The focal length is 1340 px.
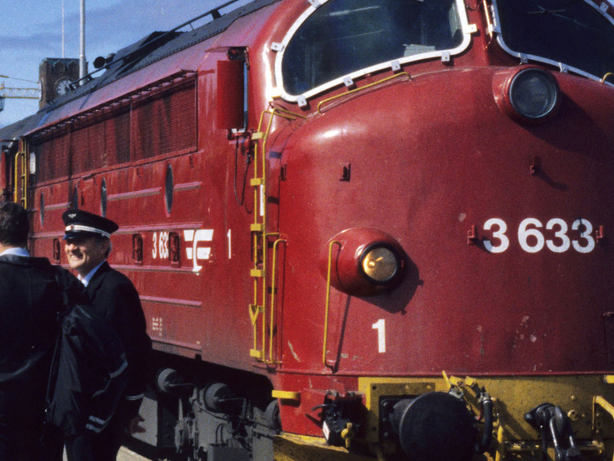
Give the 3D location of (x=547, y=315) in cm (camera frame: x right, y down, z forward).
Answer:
(125, 44, 702)

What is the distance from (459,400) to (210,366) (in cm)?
294

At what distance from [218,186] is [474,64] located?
70.0 inches

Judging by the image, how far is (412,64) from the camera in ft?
24.7

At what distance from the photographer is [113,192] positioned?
1077 cm

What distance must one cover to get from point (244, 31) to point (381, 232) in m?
1.92

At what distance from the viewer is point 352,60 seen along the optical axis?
7629mm

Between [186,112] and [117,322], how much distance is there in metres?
3.17

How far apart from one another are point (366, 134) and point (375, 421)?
150 centimetres

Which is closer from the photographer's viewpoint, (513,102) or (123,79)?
(513,102)

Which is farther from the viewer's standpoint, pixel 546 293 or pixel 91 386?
pixel 546 293

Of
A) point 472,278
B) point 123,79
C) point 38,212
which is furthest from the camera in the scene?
point 38,212

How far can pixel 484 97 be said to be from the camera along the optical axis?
7.11 m

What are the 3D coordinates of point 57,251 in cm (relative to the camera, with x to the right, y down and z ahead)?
(-234, 20, 1253)

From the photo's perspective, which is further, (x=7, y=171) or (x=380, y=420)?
(x=7, y=171)

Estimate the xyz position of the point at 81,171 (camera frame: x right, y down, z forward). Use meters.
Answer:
(-2.03, -0.53, 11.99)

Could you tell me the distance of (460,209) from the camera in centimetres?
702

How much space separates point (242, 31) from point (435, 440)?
10.2 feet

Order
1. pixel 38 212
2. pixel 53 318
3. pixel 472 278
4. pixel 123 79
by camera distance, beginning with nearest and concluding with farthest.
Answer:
pixel 53 318 < pixel 472 278 < pixel 123 79 < pixel 38 212

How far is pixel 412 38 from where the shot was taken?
7641mm

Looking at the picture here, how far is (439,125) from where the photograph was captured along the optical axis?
706 centimetres

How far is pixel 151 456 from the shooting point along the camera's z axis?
1179 cm

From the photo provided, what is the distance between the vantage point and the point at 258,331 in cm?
758
